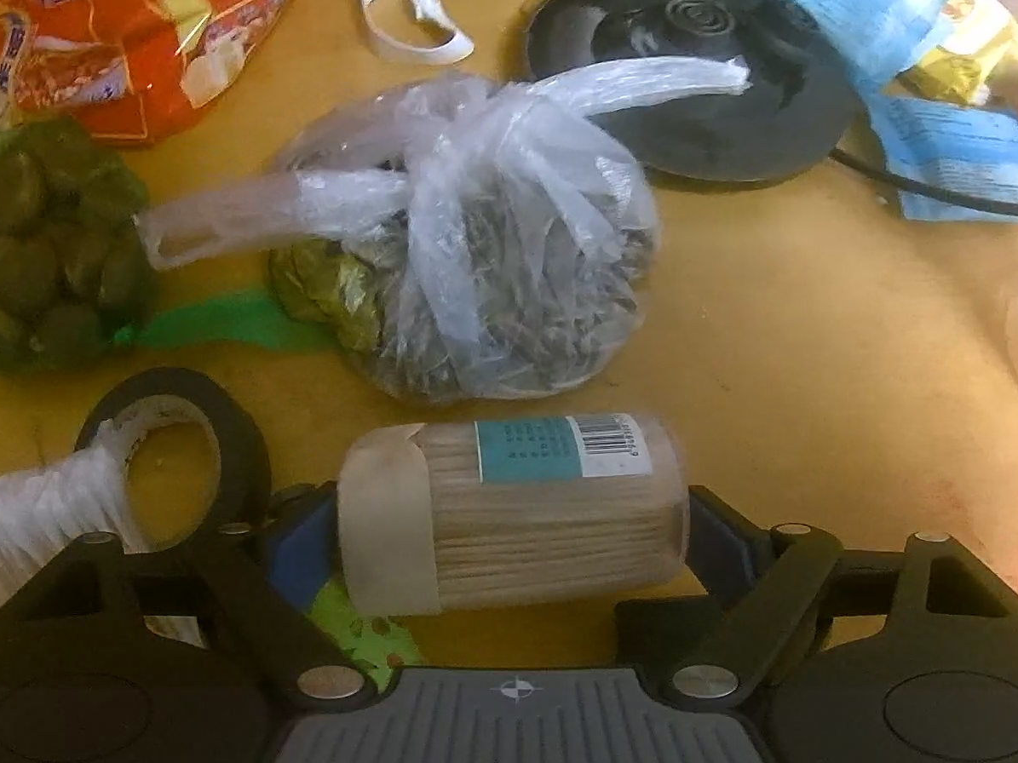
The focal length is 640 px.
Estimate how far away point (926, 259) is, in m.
0.231
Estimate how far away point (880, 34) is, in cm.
24.7
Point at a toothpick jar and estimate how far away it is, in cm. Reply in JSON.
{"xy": [514, 519], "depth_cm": 13.5}
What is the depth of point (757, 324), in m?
0.218
